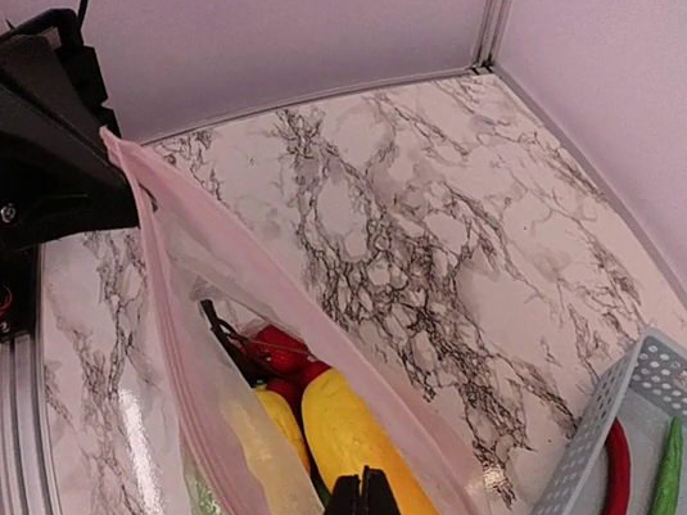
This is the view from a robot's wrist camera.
Please tell me the depth of the surface at (534,260) as seen from the camera. Use mm.
Answer: The camera is 460 millimetres from the surface at (534,260).
What's the distance to the surface at (130,130) from the camera position? Use mm.
Answer: Roughly 600 millimetres.
Find the distance between the surface at (487,233) and the camera. Use mm.
Answer: Around 478 millimetres.
Is the surface at (21,389) in front of the surface at (7,509), as seen from the camera? True or false?
Answer: false
